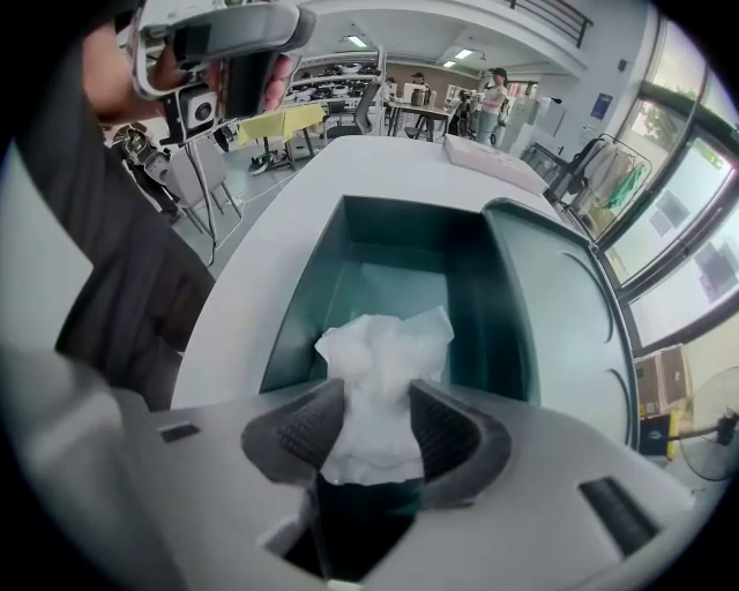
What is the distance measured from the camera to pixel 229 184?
1.670 metres

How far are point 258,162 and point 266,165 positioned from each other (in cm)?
20.3

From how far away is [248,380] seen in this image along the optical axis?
11.6 cm

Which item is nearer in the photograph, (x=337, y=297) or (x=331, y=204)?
(x=337, y=297)

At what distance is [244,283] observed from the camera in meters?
0.158

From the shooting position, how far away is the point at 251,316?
5.56 inches

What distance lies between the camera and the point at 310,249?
18.2 centimetres

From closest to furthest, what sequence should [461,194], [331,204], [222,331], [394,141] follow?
[222,331], [331,204], [461,194], [394,141]

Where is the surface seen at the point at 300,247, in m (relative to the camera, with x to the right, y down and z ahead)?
(-0.084, -0.052, 0.184)

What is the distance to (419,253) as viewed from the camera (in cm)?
18.1

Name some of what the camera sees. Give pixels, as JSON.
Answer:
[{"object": "dark green box", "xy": [306, 294]}]

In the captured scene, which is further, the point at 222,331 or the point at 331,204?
the point at 331,204

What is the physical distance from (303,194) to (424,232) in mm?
201

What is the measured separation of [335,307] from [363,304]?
0.082 feet

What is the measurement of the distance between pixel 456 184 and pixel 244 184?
2.530m

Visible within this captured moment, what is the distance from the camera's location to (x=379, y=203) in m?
0.146

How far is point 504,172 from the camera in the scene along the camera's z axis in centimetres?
31.2

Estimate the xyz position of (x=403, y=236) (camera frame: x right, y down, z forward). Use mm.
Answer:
(28, -59, 171)
